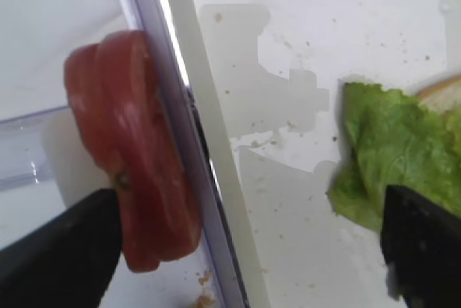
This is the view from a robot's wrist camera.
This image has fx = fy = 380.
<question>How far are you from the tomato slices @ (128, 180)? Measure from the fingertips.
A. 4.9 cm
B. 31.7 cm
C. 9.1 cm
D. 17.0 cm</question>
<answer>A</answer>
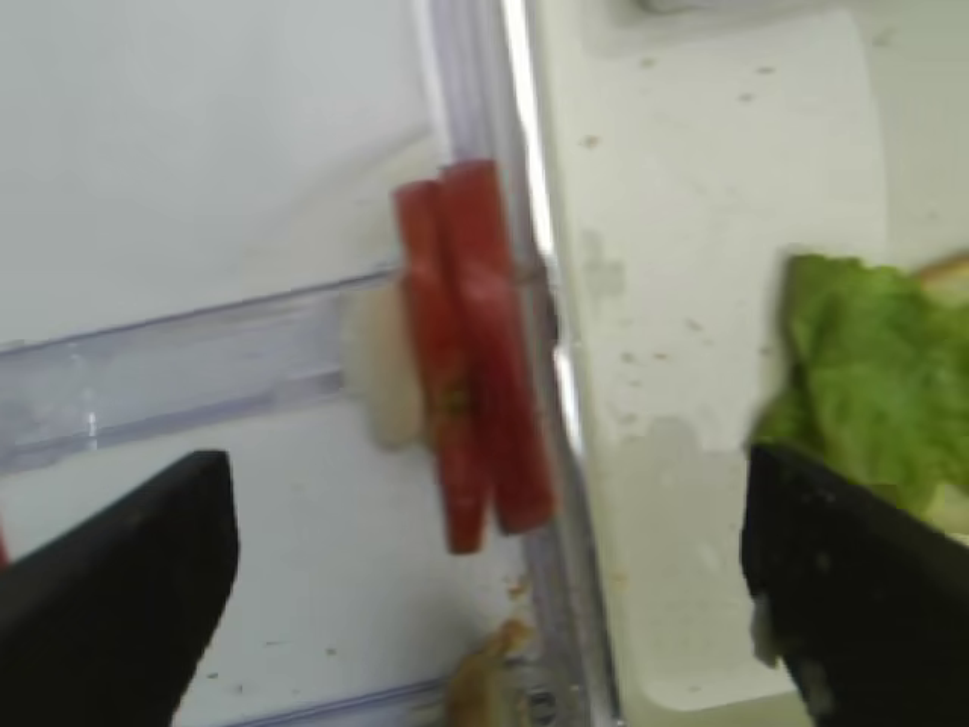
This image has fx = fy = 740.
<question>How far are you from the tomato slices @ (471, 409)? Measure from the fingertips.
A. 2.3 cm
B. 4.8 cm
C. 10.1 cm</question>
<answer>B</answer>
